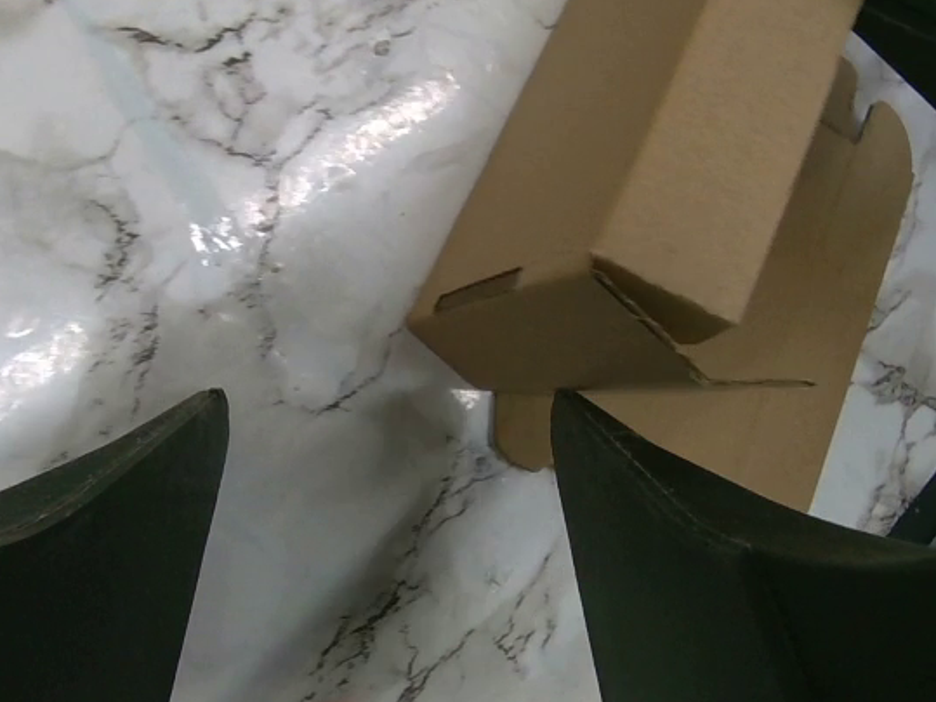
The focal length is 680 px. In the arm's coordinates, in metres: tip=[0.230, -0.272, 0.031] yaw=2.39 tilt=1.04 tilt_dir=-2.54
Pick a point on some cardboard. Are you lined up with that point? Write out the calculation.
Cardboard: pixel (603, 261)
Where the gripper would land if it went straight down: (365, 408)
Error right in the image ≈ 0.009 m
Error up in the image ≈ 0.020 m
Image right, in the arm's axes = (cos(yaw), sin(yaw)) = (cos(2.39), sin(2.39)) = (-0.731, 0.683)
Image up, in the arm's axes = (-sin(yaw), cos(yaw)) = (-0.683, -0.731)
Move = error right × image right + error up × image up = 0.009 × (-0.731, 0.683) + 0.020 × (-0.683, -0.731) = (-0.020, -0.008) m
New position = tip + move = (0.230, -0.272) + (-0.020, -0.008) = (0.210, -0.280) m
Distance to move = √((-0.020)² + (-0.008)²) = 0.022 m
Lined up (within 0.02 m)? 0.022 ≥ 0.02, so no
